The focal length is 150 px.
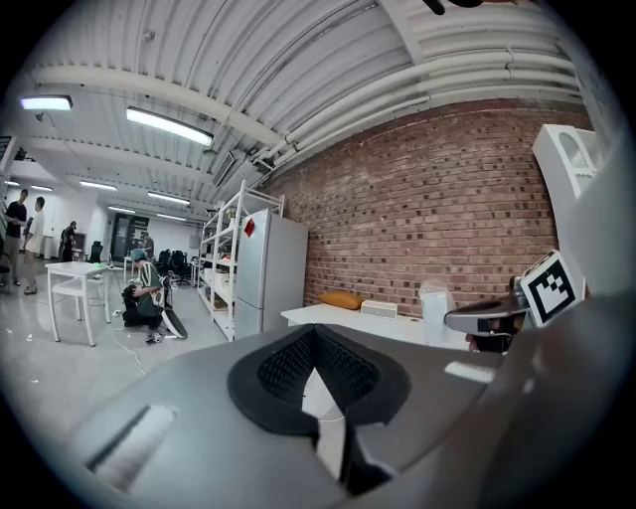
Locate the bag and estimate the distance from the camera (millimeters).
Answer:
[435,306], 184 millimeters

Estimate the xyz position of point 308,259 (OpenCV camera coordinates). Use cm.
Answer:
(-7.2, 9.0, 165.4)

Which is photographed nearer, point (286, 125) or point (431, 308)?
point (431, 308)

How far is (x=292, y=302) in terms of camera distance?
1.420 metres

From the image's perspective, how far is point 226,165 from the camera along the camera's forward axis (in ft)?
6.953

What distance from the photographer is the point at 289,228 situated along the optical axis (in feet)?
4.592

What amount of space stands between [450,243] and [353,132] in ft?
4.964

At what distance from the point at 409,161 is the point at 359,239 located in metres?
0.809

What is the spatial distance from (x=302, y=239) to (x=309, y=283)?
49.0cm

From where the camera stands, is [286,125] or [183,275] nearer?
[286,125]

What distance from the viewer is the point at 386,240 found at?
3.684 ft

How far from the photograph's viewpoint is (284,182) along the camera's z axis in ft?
7.184

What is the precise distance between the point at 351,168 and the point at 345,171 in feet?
0.241

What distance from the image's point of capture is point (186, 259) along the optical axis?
454.3 cm

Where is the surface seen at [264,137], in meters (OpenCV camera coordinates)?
(-0.690, -1.578, 1.707)

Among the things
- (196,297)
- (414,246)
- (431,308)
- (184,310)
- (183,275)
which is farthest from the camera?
(183,275)

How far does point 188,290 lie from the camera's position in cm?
355.2

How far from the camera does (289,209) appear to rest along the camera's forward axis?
199.9 cm
